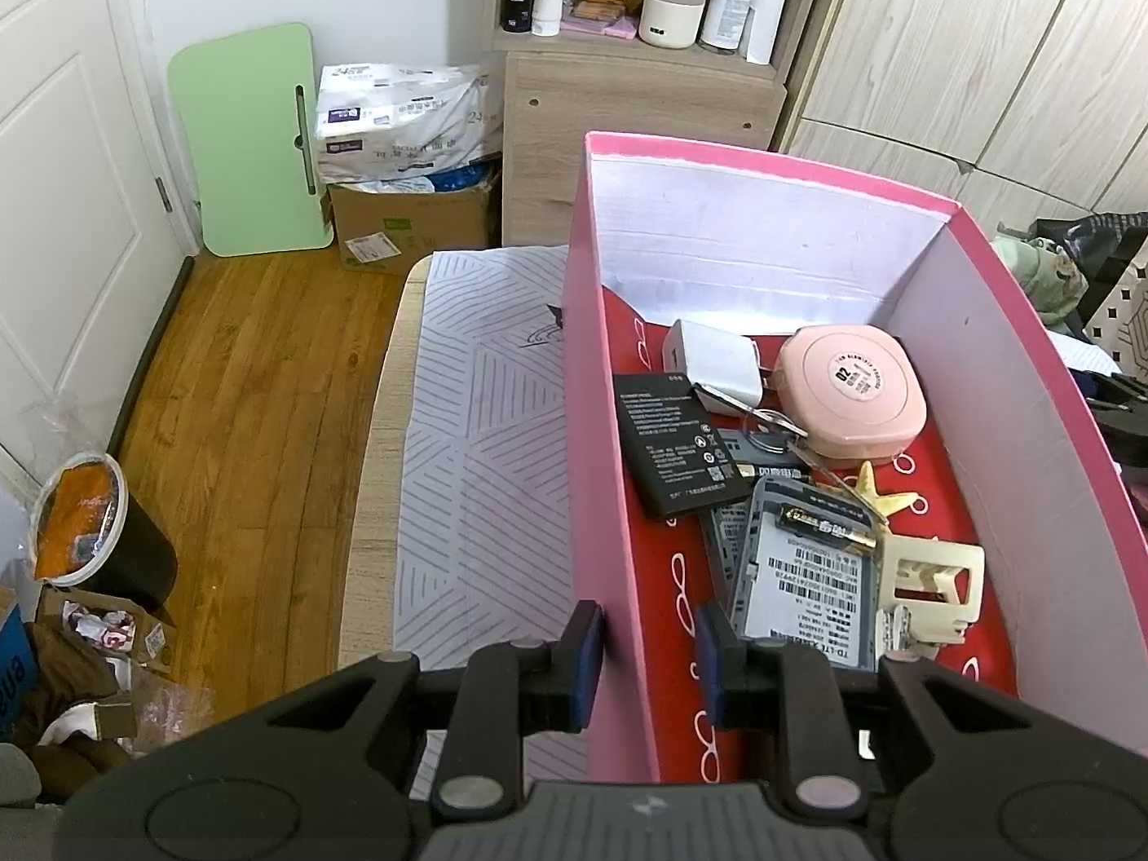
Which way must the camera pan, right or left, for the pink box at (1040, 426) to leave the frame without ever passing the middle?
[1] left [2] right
1
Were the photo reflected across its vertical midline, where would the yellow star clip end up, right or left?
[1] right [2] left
2
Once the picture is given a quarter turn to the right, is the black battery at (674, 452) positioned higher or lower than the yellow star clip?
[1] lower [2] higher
2
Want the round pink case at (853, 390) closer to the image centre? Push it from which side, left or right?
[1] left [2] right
2
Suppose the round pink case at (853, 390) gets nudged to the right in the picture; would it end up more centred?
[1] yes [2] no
2
